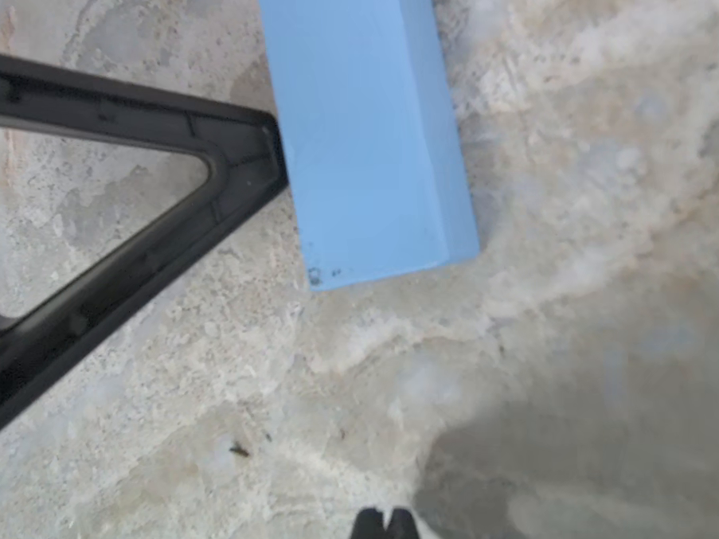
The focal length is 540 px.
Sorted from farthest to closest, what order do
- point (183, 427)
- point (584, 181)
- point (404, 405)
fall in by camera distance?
point (183, 427), point (404, 405), point (584, 181)

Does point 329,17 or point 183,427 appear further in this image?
point 183,427

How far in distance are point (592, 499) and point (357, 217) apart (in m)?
0.058

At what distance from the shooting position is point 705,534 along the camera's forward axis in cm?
7.9

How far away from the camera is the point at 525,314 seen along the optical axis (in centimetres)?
9.0

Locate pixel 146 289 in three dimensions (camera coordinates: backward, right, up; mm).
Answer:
(-97, -37, -3)

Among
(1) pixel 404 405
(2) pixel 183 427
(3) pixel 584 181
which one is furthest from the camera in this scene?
(2) pixel 183 427

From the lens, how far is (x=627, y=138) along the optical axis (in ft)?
0.258

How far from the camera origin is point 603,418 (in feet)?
0.279

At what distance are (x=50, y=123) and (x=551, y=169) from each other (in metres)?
0.082

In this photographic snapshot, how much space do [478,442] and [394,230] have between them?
0.040 meters

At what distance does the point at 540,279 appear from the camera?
88 millimetres

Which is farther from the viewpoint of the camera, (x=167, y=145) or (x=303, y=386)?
(x=303, y=386)

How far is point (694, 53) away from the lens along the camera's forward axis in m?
0.072

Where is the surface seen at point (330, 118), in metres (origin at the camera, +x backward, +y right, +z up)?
(-0.091, -0.005, 0.024)

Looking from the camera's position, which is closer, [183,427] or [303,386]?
[303,386]

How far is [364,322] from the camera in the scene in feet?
0.358

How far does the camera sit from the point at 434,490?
104mm

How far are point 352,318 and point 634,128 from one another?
0.061 m

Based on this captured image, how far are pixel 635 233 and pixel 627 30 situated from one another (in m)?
0.029

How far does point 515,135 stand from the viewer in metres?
0.088

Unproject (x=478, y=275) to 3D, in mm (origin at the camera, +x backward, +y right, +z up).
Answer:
(-94, 21, -1)
